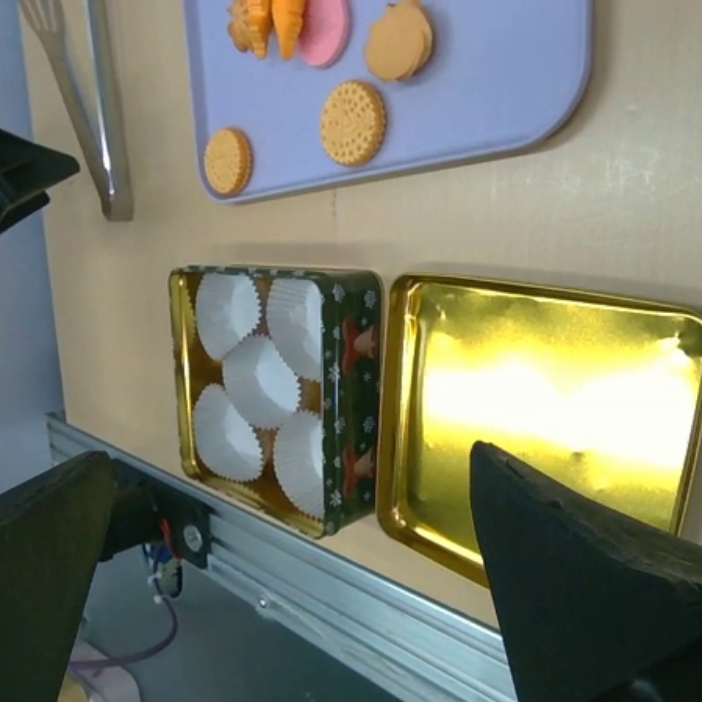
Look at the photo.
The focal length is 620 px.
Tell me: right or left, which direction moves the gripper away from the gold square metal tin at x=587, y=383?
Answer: Left
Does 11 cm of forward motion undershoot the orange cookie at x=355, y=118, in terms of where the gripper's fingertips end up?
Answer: Yes
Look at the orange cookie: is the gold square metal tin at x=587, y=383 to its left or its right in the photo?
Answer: Right
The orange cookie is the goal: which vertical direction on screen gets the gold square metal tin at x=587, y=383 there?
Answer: Up
